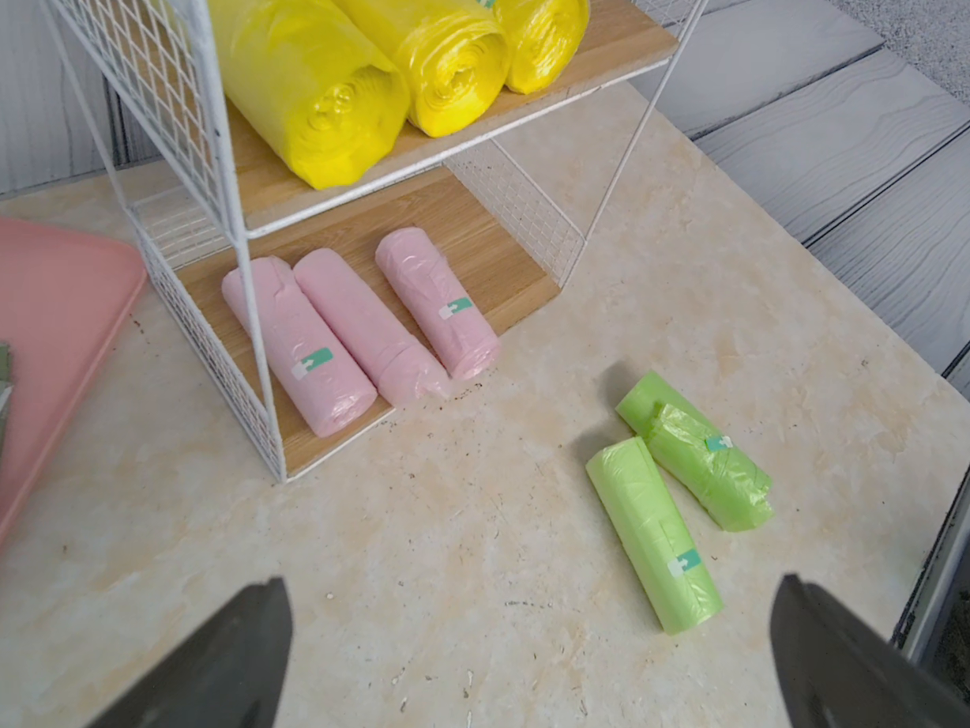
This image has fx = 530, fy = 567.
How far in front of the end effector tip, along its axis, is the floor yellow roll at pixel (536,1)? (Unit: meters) 0.206 meters
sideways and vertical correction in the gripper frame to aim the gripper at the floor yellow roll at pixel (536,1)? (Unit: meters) 0.010 meters to the right / 0.092 meters up
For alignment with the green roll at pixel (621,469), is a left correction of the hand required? no
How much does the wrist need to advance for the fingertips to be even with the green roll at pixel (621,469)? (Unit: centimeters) 24.7 centimeters
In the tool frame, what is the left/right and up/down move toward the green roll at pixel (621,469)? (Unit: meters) 0.081 meters to the right / 0.206 meters down
